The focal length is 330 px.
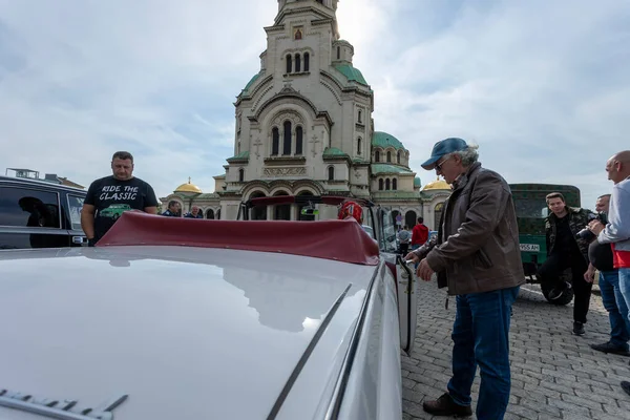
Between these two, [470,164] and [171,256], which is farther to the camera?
[470,164]

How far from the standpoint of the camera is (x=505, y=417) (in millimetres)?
2535

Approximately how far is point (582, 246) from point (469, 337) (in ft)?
11.2

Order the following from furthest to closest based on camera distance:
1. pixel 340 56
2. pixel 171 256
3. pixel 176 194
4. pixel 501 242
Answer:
pixel 176 194, pixel 340 56, pixel 501 242, pixel 171 256

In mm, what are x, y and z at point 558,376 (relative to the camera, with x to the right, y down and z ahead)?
(2380, 1629, 3242)

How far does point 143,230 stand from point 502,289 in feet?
7.85

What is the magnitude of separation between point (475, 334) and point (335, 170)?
26779 mm

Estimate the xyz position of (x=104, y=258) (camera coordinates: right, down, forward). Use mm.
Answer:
(-980, 227, 1541)

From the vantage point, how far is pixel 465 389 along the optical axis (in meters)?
2.47

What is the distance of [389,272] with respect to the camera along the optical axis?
8.59 ft

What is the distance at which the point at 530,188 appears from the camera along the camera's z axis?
8.17m

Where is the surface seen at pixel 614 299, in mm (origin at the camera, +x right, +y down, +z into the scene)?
(3598, 1077, 3975)

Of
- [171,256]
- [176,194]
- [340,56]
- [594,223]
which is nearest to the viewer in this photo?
[171,256]

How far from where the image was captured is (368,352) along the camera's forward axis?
2.97 ft

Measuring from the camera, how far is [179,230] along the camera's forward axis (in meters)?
2.21

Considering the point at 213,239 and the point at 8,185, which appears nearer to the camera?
the point at 213,239

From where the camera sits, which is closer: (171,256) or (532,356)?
(171,256)

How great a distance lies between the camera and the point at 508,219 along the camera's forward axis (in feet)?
7.04

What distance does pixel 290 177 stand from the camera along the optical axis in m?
29.1

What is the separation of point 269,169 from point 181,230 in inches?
1110

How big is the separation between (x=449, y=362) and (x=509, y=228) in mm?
2039

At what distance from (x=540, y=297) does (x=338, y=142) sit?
25.5 meters

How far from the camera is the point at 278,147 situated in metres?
30.0
